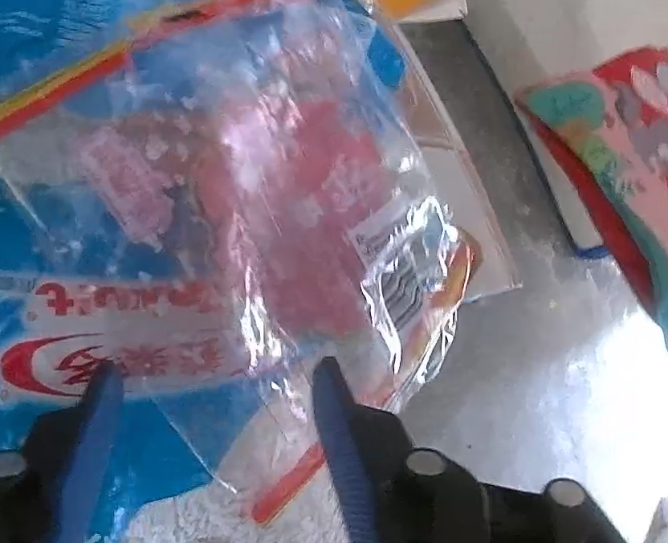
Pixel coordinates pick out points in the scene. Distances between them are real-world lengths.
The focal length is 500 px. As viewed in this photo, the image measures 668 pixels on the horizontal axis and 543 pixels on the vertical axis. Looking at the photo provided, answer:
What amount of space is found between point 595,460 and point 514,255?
652mm

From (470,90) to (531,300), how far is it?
711mm

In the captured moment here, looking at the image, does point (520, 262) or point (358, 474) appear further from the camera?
point (520, 262)

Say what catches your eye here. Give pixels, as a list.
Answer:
- clear zip bag [243, 189]

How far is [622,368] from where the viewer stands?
1493mm

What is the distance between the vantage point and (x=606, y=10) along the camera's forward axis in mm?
1174

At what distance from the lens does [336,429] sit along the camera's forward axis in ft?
0.32

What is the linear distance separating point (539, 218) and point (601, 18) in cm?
65.5

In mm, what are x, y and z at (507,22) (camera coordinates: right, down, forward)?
(621, -803, 1430)

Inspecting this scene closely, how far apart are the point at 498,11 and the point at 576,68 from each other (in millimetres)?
356

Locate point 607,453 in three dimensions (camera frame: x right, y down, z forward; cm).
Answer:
(87.1, 54.7, 127.7)

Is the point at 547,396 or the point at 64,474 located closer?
the point at 64,474

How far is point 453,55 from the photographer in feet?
5.08

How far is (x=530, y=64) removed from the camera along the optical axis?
139.4 cm

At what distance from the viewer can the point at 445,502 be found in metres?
0.07

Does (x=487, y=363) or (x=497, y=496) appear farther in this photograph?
(x=487, y=363)

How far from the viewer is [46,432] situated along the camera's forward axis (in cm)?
7.5

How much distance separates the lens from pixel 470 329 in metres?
1.04
